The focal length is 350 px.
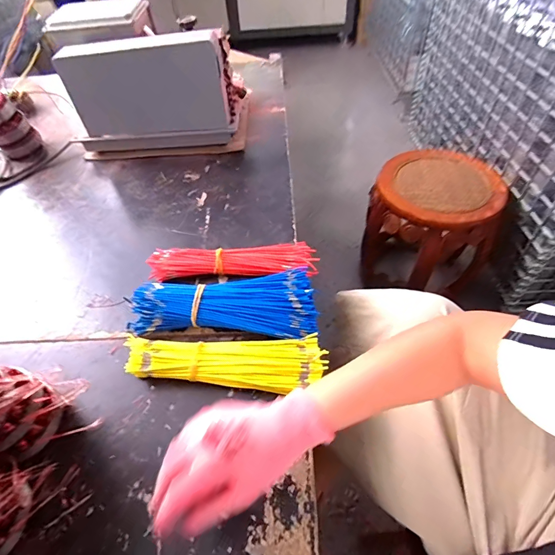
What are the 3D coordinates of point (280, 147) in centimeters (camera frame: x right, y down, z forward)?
(0.6, -27.9, 75.9)

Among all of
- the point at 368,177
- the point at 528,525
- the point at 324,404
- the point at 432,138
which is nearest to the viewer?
the point at 324,404

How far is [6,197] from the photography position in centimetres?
71.2

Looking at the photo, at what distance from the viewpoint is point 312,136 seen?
6.318 ft

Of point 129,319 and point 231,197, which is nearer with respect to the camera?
point 129,319

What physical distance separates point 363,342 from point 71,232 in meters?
0.533

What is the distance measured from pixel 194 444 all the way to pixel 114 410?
0.567 feet

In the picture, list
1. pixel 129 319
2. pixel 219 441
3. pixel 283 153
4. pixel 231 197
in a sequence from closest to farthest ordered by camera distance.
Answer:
pixel 219 441 → pixel 129 319 → pixel 231 197 → pixel 283 153

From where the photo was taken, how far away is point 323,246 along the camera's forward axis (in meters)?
1.263

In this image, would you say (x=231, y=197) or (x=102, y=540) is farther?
(x=231, y=197)

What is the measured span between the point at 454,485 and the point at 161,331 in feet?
1.336

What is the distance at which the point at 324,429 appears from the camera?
32.4 cm

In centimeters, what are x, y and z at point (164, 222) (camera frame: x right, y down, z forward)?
(-19.9, -9.6, 62.0)

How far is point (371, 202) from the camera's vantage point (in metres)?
0.994

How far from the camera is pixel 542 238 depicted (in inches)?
32.38

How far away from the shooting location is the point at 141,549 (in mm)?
341

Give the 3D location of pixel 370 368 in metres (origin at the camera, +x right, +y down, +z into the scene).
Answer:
(0.088, 0.087, 0.338)

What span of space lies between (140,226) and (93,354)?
0.241 m

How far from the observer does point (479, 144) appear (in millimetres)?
1025

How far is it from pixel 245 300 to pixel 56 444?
0.267 meters

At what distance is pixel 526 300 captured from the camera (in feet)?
3.085

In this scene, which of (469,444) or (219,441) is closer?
(219,441)

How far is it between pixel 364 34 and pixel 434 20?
120.5cm
